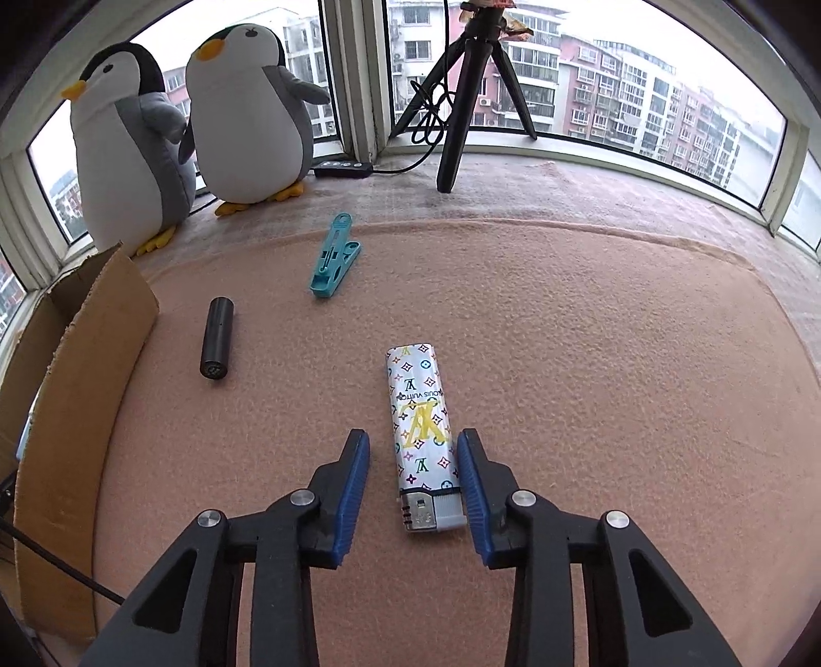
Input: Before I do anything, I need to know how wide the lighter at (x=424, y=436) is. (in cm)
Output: 2.3 cm
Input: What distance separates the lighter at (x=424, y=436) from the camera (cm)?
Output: 12.0 cm
